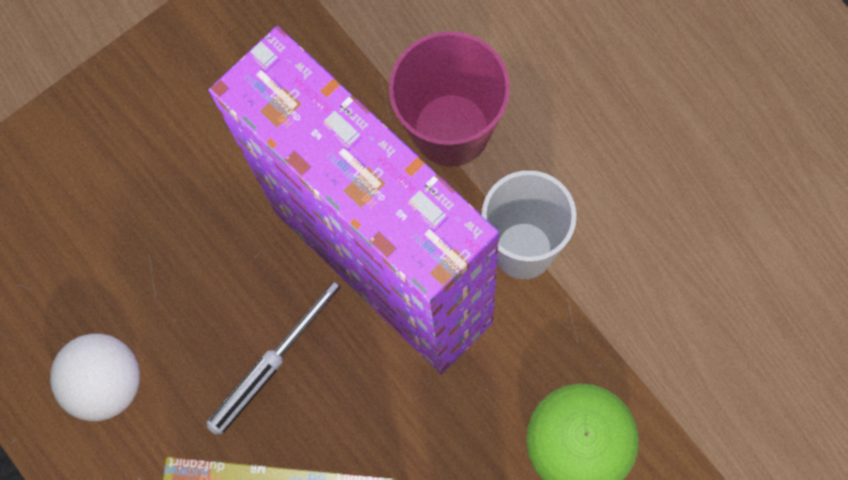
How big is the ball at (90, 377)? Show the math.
Physical span: about 6.5 cm
Edge pixels: (50, 377), (139, 377)
Span in pixels = 139 - 50 = 89 px
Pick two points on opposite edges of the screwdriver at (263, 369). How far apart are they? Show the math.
Physical span: about 15.0 cm
Edge pixels: (212, 430), (337, 284)
Span in pixels = sqrt((337 - 212)^2 + (430 - 284)^2) = 192 px
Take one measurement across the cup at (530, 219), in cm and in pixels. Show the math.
Physical span: about 7.7 cm
Edge pixels: (516, 172), (546, 268)
Span in pixels = sqrt((546 - 516)^2 + (268 - 172)^2) = 101 px
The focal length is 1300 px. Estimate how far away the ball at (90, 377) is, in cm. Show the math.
Distance = focal length * physical span / span in pixels = 1300 * 6.5 / 89 = 94.9 cm
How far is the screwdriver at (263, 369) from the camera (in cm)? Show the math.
Distance = focal length * physical span / span in pixels = 1300 * 15.0 / 192 = 101.6 cm
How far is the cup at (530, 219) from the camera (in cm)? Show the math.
Distance = focal length * physical span / span in pixels = 1300 * 7.7 / 101 = 99.1 cm
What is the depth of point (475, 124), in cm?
107.3
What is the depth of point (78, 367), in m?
0.970
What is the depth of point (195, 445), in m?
1.019
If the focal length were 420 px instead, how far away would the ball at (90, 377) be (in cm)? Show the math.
Distance = focal length * physical span / span in pixels = 420 * 6.5 / 89 = 30.7 cm
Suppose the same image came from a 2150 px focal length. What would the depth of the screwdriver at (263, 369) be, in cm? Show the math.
Distance = focal length * physical span / span in pixels = 2150 * 15.0 / 192 = 168.0 cm
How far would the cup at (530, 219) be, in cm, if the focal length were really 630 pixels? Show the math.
Distance = focal length * physical span / span in pixels = 630 * 7.7 / 101 = 48.0 cm
